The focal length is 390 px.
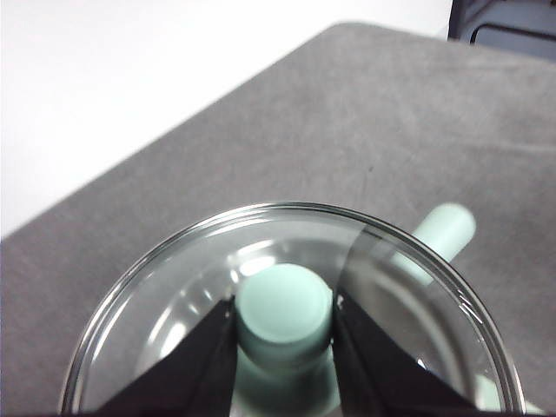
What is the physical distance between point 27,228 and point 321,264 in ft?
1.377

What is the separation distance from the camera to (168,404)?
0.227 ft

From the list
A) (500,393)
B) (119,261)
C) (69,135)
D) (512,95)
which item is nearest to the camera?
(500,393)

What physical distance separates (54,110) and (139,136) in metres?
0.120

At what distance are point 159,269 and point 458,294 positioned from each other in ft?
0.439

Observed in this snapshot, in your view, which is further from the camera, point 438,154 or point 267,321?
point 438,154

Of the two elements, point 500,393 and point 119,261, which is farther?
point 119,261

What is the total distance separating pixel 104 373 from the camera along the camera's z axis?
0.153 m

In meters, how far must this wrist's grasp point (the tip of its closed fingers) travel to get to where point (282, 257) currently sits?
0.073

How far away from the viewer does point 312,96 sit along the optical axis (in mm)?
618

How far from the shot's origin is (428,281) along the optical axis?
0.601 ft

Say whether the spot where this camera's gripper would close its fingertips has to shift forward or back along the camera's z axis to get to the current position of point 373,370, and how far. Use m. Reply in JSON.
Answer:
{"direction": "back", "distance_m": 0.047}

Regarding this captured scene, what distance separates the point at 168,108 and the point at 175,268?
0.442 m

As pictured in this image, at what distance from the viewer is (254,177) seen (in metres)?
0.498

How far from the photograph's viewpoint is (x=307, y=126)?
1.853 ft

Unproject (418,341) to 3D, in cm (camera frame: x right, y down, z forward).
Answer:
(6.0, 6.0, 17.8)

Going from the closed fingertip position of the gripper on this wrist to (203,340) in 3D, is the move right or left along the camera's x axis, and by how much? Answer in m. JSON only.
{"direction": "left", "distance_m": 0.019}

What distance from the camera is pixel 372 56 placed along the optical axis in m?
0.695

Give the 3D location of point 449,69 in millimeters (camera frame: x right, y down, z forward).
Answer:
(265, -224, 638)

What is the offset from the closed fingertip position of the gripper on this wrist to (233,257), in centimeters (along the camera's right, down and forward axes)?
(-2.6, -0.6, 7.0)

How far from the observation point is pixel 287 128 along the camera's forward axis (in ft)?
1.859

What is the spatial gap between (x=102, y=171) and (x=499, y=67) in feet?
2.031

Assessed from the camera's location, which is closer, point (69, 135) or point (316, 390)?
point (316, 390)

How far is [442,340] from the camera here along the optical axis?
17.3 centimetres

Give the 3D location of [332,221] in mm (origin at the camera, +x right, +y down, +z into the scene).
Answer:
(25, 6, 203)

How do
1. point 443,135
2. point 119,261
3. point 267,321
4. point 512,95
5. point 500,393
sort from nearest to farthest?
point 267,321, point 500,393, point 119,261, point 443,135, point 512,95

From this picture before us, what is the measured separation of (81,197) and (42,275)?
11.7 cm
